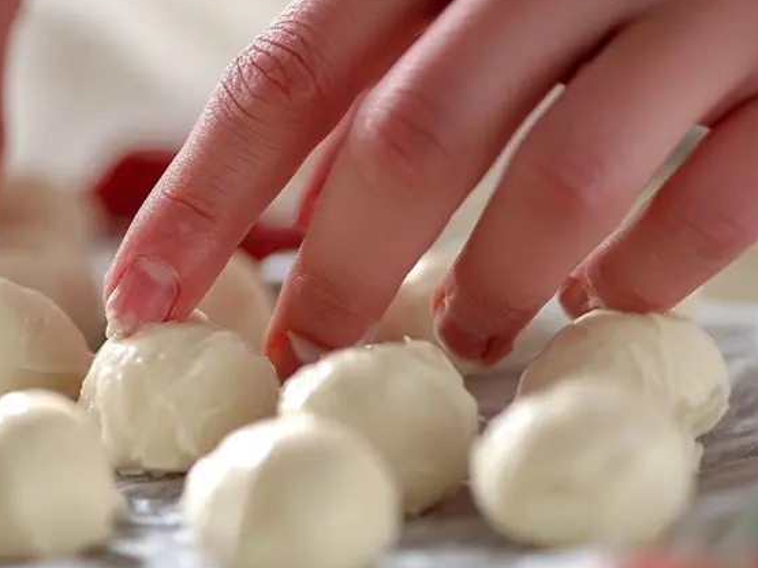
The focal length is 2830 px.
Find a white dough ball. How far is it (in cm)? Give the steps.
Pixel: (582, 469)
Edges: (470, 470), (694, 467)
Size in the image = sqrt((694 - 470)^2 + (470 - 467)^2) = 224 px
True size ≈ 3.0 cm
Depth = focal length * true size / size in the image = 2830 * 3.0 / 224 = 37.9 cm
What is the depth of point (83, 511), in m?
0.390
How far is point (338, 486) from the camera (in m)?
0.374
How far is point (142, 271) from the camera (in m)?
0.433
